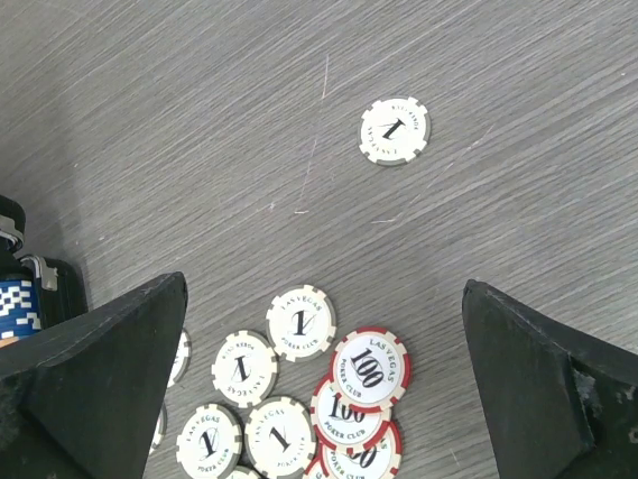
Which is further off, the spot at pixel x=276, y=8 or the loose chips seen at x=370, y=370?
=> I'd go with the spot at pixel x=276, y=8.
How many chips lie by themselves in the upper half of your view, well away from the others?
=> There is one chip by itself there.
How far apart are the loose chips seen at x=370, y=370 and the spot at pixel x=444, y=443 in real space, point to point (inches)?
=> Around 1.8 in.
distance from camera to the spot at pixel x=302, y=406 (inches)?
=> It's about 9.5 in away.
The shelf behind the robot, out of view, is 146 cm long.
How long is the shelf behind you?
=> The shelf behind you is 146 cm long.
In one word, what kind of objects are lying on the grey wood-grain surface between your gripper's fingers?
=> Chips
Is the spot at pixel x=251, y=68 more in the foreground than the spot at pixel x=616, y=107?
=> no
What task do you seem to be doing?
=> You seem to be picking up or sorting poker chips on a table.
